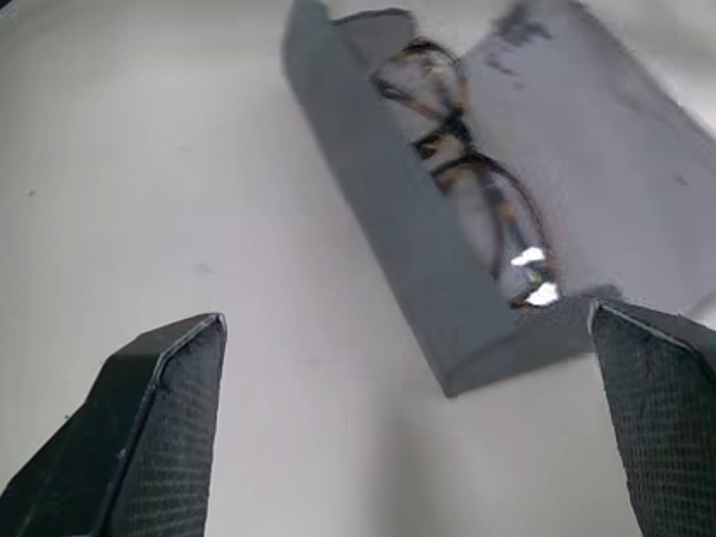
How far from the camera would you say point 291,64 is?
0.264 metres from the camera.
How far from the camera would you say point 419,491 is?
0.168 metres from the camera.
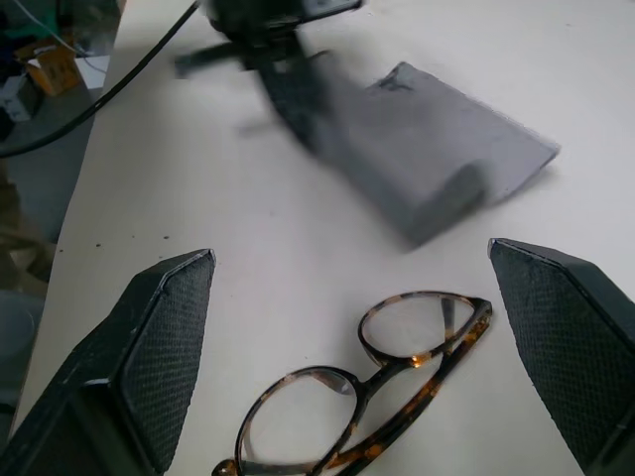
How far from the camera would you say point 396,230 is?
0.216 metres from the camera.
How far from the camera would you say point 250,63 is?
0.239 metres from the camera.
